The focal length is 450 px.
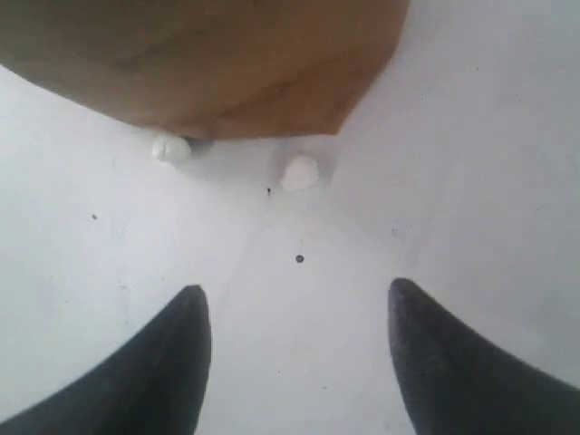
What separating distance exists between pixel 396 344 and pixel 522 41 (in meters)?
0.222

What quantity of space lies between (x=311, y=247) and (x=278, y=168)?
0.051m

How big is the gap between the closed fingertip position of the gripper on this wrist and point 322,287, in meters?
0.114

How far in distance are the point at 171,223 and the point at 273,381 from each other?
0.102 m

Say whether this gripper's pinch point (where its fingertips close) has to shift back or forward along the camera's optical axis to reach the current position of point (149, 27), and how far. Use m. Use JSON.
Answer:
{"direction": "forward", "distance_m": 0.025}

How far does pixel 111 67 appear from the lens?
0.527 ft

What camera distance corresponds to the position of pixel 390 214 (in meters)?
0.238

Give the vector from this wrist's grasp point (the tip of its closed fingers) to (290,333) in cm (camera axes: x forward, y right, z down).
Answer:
(10.8, -0.1, 3.5)

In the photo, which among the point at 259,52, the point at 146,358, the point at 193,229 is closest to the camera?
the point at 146,358

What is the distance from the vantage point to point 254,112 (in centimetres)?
22.8

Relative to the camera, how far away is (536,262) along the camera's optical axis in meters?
0.219

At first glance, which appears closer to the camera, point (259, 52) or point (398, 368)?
point (398, 368)

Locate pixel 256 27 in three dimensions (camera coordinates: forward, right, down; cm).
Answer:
(16.6, -1.2, -6.3)

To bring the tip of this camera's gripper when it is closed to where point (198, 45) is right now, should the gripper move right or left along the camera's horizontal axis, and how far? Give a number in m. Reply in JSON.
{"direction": "left", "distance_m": 0.034}

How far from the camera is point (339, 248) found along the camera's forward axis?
237 millimetres

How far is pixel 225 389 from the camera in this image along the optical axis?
22.5 cm

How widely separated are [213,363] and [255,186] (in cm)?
9.7

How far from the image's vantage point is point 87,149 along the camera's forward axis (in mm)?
281

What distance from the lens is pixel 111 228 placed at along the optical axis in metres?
0.262

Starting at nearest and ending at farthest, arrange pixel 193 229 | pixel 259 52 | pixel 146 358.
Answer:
pixel 146 358 → pixel 259 52 → pixel 193 229

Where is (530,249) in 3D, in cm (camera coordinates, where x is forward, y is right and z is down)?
(22.2, 11.9, 2.5)

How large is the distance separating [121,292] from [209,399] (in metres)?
0.076

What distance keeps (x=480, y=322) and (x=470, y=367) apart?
0.155 meters

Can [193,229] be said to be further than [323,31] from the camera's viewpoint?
Yes

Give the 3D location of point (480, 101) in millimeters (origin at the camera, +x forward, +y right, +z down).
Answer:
(250, 107, -54)

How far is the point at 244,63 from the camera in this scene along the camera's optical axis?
0.604 ft

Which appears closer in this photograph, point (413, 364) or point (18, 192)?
point (413, 364)
